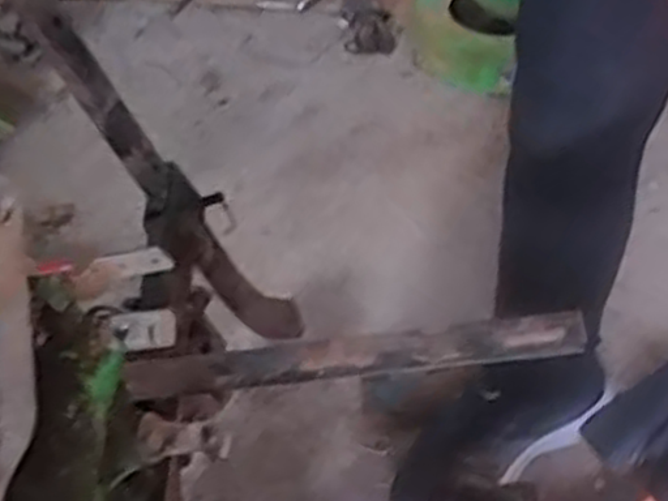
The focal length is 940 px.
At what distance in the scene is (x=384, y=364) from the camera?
517mm

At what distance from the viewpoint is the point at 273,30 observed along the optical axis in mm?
1712

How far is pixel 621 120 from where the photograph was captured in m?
0.70

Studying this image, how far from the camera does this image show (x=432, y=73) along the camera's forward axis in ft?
4.98

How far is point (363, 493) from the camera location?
100.8cm

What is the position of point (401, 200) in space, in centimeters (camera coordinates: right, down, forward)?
(9.9, -7.0, 134.3)

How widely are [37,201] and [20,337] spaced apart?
111.4 cm

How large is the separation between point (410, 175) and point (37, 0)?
2.659 feet

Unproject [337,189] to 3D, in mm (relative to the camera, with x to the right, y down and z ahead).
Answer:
(9, -86, 1378)

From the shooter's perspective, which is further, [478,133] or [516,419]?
[478,133]

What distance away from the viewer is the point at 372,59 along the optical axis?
5.206 feet

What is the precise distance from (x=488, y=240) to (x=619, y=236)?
0.42m

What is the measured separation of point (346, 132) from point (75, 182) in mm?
415

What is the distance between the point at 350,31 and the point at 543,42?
102.9 cm

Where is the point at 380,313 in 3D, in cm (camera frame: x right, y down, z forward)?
(6.1, 8.0, 118.8)

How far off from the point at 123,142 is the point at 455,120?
83.5 cm

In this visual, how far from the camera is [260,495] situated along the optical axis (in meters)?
1.03

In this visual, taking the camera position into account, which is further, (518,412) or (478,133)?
(478,133)

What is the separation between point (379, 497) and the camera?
1001mm

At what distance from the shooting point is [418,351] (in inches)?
20.28
